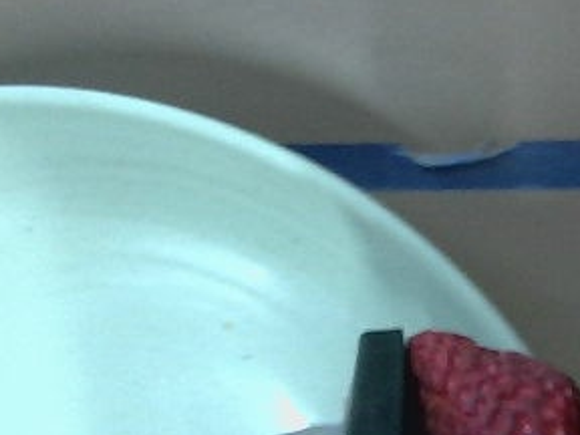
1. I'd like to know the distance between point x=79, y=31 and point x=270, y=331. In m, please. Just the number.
0.069
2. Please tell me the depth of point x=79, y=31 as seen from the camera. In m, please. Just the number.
0.188
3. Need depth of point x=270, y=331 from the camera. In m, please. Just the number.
0.190
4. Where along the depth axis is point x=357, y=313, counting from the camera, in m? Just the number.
0.181
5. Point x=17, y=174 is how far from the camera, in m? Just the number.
0.188
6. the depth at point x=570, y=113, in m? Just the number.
0.169
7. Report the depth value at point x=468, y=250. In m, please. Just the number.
0.180
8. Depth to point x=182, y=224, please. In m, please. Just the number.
0.186
